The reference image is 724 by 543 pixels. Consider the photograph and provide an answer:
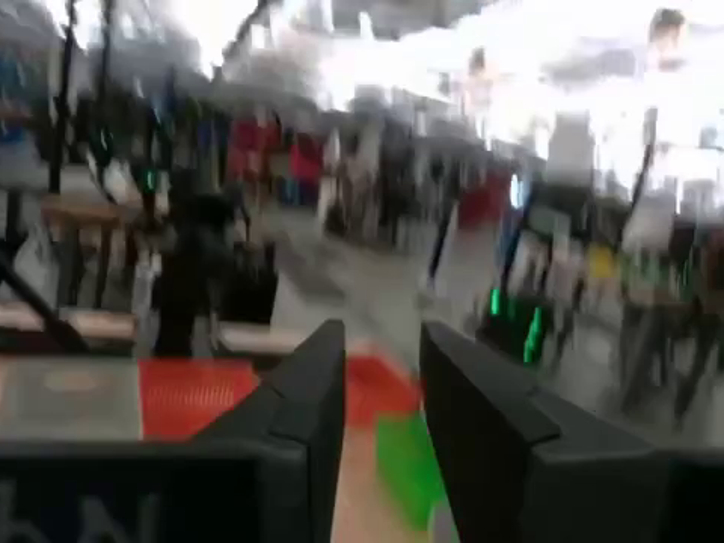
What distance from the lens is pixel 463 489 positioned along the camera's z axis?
0.081 metres

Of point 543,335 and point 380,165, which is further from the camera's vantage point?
point 380,165

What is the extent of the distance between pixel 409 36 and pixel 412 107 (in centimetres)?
59.1

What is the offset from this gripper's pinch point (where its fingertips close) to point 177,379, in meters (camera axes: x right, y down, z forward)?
(-0.267, 0.137, 0.572)

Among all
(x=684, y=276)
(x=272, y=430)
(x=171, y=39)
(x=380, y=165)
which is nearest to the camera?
(x=272, y=430)

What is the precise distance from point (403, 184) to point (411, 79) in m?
0.927

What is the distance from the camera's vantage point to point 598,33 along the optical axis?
12.698 feet

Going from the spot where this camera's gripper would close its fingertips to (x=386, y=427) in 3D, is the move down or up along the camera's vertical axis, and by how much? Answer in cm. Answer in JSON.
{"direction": "down", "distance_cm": 19.3}

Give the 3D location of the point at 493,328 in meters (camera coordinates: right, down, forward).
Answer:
(0.932, 0.402, 3.555)

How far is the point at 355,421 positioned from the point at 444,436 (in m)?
0.679

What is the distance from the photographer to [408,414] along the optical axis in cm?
75.9

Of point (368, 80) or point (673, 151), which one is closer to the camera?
point (673, 151)

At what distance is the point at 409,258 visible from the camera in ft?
15.156

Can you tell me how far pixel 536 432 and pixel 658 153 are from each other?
4.454m

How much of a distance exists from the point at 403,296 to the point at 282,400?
4.097m

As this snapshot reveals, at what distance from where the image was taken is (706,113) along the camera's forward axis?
371.9 centimetres

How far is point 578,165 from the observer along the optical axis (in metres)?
4.029

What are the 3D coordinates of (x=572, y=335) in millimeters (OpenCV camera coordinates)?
(1465, 448, 3523)

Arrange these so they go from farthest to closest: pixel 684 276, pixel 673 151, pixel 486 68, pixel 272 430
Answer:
pixel 486 68 > pixel 673 151 > pixel 684 276 > pixel 272 430

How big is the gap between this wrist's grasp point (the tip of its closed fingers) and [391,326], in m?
3.368

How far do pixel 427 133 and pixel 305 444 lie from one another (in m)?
4.621

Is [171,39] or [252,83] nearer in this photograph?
[171,39]

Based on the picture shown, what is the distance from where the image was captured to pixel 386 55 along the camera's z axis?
426.3cm

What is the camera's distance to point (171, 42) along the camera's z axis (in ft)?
10.043

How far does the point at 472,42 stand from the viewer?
4164 mm

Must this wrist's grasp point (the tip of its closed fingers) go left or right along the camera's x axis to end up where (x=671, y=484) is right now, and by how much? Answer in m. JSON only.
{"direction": "right", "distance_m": 0.022}

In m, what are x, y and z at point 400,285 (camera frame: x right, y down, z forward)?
(0.335, 0.127, 4.418)
